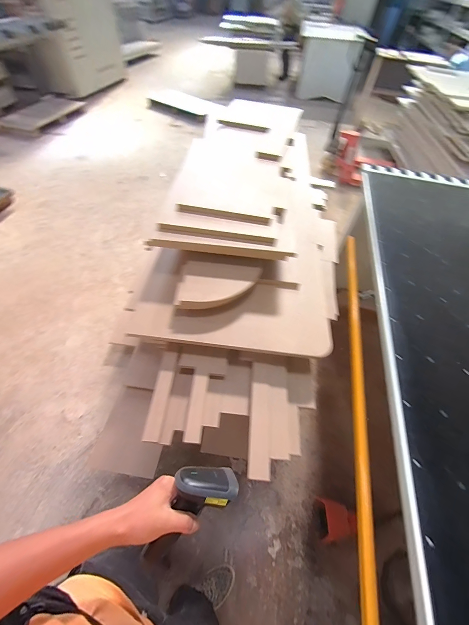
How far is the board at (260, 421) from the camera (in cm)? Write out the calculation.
Edges: (259, 362), (258, 480)
True size ≈ 32.4 cm
Size in pixels = sqrt((259 - 258)^2 + (480 - 362)^2) = 118 px
Focal length ≈ 260 px
Depth = focal length * true size / size in pixels = 260 * 32.4 / 118 = 71.4 cm
